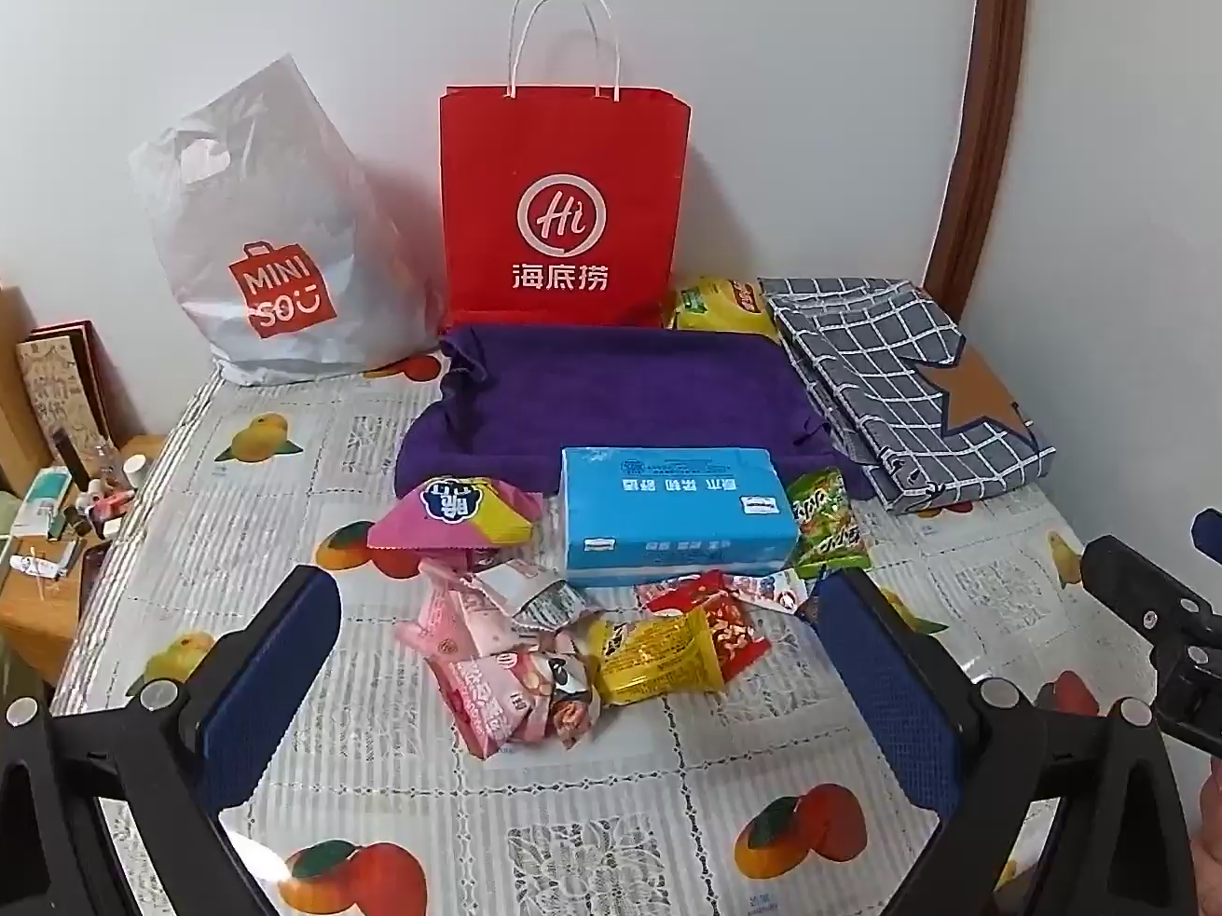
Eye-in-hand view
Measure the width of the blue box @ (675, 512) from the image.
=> 8.9 centimeters
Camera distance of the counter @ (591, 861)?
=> 22.9 centimeters
